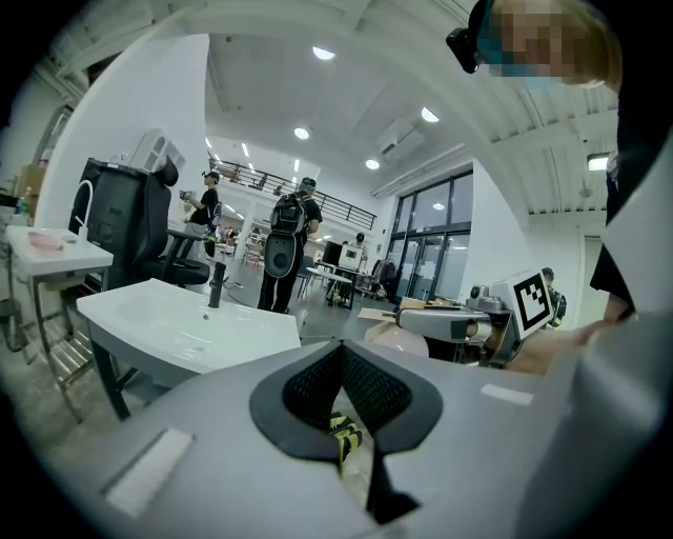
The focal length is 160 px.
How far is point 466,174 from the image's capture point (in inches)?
136.33

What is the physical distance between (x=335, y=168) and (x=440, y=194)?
4102 mm

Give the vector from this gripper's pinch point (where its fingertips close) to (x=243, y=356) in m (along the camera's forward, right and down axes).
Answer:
(0.258, -0.271, 0.198)

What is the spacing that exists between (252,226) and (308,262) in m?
3.570

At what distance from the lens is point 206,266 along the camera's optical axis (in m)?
1.124

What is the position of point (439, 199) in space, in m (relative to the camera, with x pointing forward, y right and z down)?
(4.358, 3.208, -2.128)

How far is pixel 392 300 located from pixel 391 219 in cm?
310.3

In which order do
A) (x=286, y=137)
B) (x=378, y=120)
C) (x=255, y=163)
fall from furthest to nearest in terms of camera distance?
(x=255, y=163) > (x=286, y=137) > (x=378, y=120)

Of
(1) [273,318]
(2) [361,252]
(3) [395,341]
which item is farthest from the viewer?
(2) [361,252]

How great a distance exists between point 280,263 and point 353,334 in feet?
4.164

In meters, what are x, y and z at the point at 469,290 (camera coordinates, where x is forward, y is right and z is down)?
(2.764, 2.752, 0.502)

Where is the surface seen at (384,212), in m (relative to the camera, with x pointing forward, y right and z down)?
(6.211, 1.891, -2.225)

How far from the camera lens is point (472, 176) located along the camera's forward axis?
3.304 m

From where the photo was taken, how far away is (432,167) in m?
4.114

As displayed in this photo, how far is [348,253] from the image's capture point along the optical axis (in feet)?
9.760

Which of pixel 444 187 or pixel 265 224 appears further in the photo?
pixel 265 224

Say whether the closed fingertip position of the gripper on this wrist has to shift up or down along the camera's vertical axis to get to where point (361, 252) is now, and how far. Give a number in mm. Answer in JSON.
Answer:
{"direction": "up", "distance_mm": 323}

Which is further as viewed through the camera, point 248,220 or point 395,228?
point 395,228

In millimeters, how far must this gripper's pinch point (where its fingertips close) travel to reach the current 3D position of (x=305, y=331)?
1711

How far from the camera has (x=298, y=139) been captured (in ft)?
15.874

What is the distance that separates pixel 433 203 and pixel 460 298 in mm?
3203

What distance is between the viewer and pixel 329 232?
235.62 inches

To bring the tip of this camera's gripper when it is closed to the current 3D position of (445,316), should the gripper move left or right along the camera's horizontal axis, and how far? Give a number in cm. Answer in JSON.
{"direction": "right", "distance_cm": 11.5}

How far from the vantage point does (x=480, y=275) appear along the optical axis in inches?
103.16

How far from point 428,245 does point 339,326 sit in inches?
155.30

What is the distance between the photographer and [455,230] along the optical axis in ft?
11.878

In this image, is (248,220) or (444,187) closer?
(444,187)
